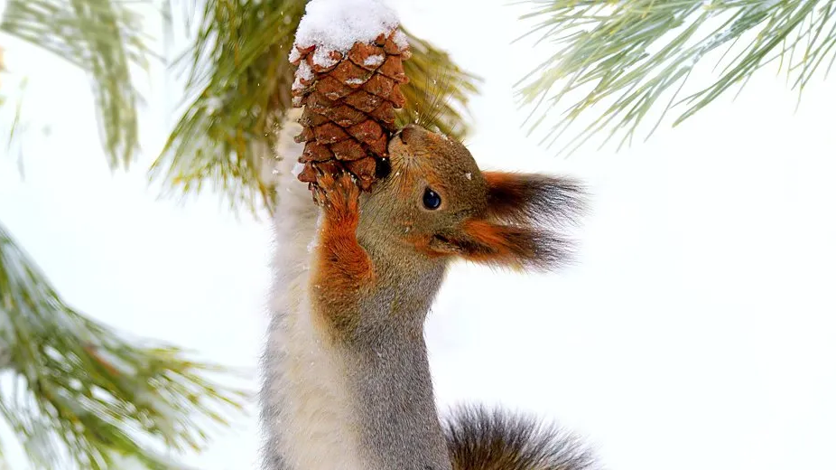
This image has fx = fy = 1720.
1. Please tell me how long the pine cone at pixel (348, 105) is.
about 0.069m
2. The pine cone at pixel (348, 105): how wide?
about 0.045m
